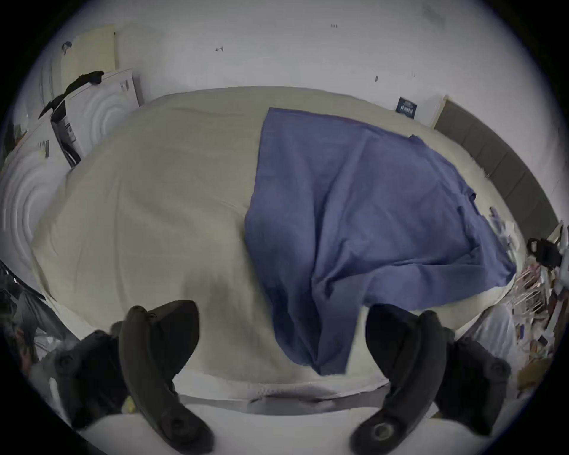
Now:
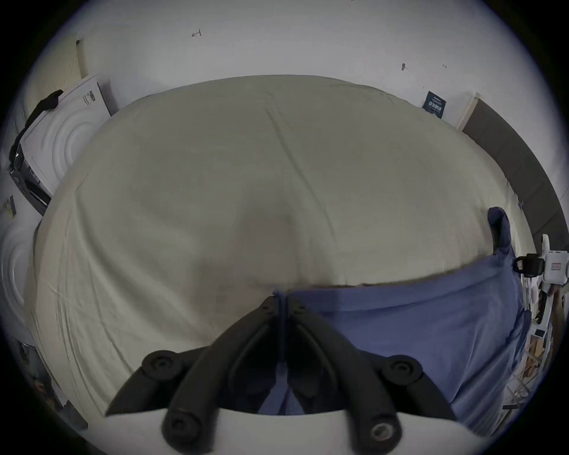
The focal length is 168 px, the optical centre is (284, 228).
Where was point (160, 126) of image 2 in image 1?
[204, 105]
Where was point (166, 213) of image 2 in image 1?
[226, 126]
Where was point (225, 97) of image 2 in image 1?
[245, 95]
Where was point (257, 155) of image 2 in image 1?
[270, 114]
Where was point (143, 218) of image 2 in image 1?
[212, 128]
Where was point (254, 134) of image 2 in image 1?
[267, 108]
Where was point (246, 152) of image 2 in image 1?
[264, 113]
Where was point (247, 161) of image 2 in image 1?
[265, 115]
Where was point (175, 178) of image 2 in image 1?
[228, 119]
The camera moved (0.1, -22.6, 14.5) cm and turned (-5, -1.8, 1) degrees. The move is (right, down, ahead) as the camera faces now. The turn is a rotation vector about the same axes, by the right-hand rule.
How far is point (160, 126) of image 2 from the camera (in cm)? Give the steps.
In image 1: (204, 105)
Lens distortion: too large to triangulate
Depth ≈ 24.7 cm
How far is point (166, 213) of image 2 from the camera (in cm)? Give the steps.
In image 1: (226, 126)
Lens distortion: too large to triangulate
Depth ≈ 14.3 cm
